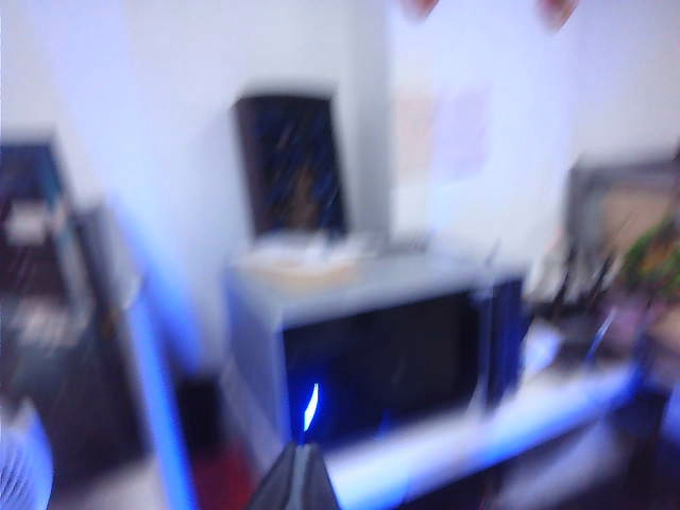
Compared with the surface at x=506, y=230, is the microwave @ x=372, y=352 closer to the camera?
Yes.
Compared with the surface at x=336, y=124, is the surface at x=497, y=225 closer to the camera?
No.
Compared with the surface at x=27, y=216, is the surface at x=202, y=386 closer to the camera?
No.
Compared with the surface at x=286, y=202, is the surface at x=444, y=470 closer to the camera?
Yes.
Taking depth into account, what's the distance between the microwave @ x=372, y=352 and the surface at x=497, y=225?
Estimated: 0.77 m.
